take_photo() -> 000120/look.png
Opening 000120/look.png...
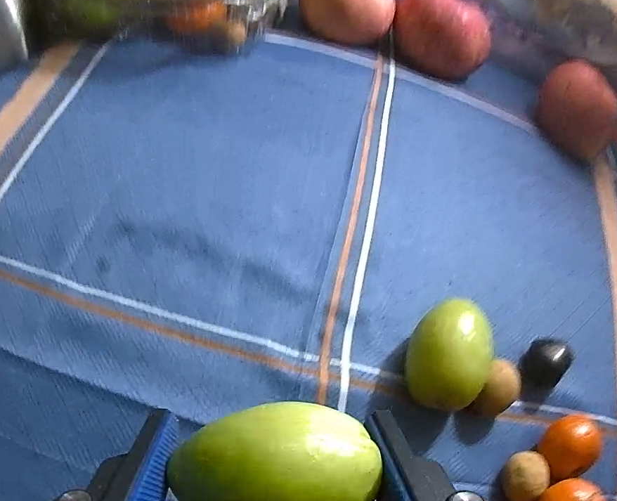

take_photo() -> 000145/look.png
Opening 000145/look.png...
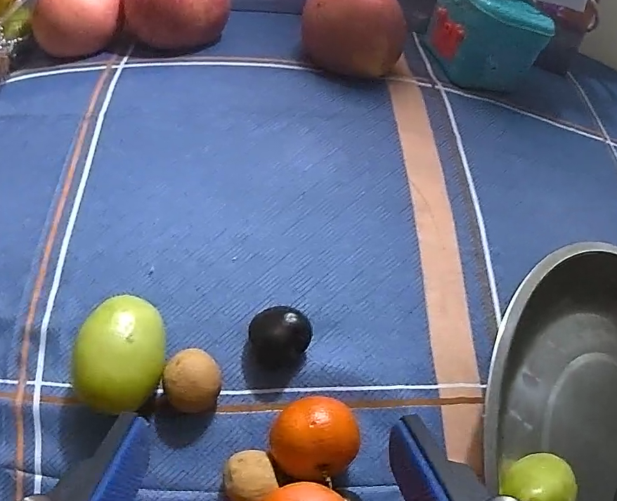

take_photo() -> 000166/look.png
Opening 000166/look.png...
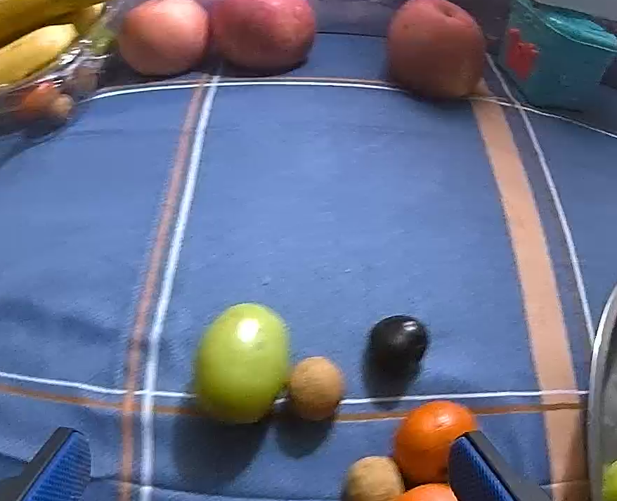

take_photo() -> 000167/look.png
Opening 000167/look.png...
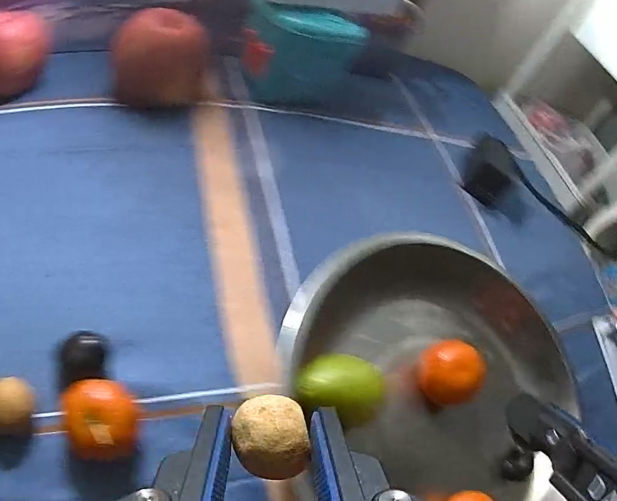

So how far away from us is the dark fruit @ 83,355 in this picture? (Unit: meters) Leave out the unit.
0.17
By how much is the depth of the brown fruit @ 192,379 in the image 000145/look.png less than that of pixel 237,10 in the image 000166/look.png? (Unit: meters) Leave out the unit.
0.12
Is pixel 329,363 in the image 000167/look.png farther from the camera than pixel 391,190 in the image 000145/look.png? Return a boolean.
False
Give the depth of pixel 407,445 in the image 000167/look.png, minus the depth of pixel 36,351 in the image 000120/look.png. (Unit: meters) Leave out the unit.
0.07
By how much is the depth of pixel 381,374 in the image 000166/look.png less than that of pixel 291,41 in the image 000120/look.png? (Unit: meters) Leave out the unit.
0.11
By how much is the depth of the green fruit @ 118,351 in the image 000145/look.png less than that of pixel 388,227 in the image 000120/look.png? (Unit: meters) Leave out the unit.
0.08
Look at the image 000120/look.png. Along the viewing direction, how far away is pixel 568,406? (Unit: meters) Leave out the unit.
0.20
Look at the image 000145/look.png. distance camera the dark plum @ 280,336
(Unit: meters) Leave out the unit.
0.18
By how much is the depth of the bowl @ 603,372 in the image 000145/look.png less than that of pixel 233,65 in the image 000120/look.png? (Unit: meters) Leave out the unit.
0.05
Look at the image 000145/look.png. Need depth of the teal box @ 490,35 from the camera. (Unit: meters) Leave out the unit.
0.27
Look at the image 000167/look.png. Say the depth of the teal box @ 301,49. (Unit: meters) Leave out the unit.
0.31
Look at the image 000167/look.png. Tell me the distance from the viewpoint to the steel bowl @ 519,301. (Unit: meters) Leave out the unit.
0.29
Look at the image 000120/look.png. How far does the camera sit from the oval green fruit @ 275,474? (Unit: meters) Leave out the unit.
0.08
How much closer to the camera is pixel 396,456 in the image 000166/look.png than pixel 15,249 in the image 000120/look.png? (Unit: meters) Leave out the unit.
0.03
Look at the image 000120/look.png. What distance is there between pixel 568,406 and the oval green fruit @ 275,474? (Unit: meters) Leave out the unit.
0.20
